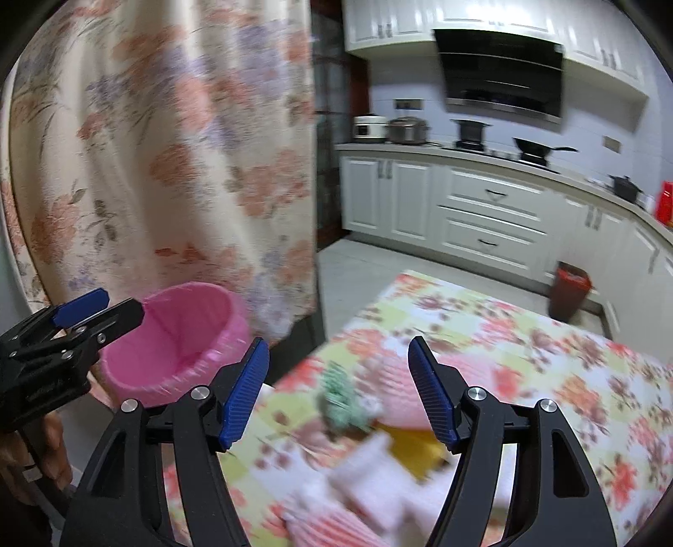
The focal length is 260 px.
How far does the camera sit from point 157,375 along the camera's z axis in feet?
1.219

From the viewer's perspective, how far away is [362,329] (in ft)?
1.304

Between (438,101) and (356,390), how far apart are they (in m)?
2.141

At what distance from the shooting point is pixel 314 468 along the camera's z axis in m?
0.216

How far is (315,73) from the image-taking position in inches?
60.46

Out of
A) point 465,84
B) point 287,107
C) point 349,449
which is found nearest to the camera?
point 349,449

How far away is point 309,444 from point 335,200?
211.2 cm

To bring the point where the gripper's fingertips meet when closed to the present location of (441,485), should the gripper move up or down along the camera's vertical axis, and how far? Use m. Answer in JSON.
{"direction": "down", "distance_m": 0.144}

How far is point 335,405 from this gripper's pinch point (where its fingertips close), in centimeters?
15.7

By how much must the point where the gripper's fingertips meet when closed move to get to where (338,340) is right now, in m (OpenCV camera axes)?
(0.000, 0.056, 0.250)

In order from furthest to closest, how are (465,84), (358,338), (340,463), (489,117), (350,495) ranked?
1. (489,117)
2. (465,84)
3. (358,338)
4. (340,463)
5. (350,495)

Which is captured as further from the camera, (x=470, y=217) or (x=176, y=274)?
(x=470, y=217)

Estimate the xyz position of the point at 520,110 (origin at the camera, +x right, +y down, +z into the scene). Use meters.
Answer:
(1.273, -1.171, 1.190)

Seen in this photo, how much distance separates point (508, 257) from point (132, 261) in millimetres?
1757

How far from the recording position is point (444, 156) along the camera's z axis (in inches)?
53.34

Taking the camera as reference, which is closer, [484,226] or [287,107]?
[287,107]

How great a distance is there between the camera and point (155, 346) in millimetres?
382

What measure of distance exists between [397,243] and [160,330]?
1705 mm

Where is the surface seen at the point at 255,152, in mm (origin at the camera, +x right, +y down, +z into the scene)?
(-163, -247, 452)

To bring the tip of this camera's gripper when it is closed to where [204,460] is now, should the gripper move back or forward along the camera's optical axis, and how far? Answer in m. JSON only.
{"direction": "back", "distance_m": 0.083}

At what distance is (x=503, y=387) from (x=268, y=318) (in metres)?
0.485

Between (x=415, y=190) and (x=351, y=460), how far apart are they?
1.647m

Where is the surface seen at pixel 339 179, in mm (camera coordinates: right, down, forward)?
(8, -845, 2125)

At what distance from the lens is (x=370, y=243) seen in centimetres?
204.7

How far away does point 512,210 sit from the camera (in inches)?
48.70

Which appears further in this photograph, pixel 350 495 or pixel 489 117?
pixel 489 117

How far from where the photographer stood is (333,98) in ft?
5.781
